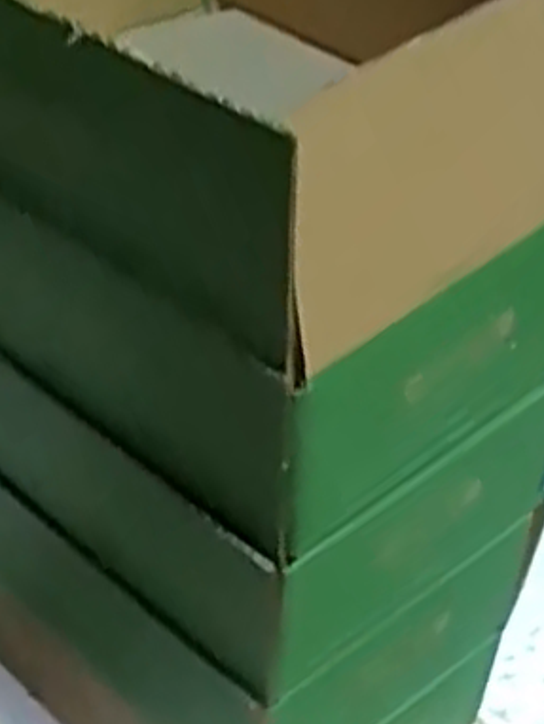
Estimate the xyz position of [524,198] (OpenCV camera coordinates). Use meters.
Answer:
(0.096, -0.062, 0.497)

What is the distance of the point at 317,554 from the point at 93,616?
0.768 feet

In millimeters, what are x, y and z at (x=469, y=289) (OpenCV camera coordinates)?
(73, -26, 479)

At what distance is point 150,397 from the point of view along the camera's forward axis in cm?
51.0

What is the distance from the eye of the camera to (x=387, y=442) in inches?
19.32

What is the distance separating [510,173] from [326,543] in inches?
6.15

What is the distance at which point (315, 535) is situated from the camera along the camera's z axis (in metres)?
0.488

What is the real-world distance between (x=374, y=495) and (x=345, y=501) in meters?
0.020

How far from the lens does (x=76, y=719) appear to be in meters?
0.737

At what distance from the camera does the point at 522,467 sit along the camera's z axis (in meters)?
0.602

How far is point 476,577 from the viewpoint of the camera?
2.052 feet

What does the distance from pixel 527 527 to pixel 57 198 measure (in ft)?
0.994

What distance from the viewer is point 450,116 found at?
1.475ft

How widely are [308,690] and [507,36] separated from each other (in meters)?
0.292

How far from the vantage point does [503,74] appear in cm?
45.5

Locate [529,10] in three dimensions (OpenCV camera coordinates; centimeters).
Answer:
(8.7, -11.7, 44.9)

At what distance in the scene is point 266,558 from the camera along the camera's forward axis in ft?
1.607
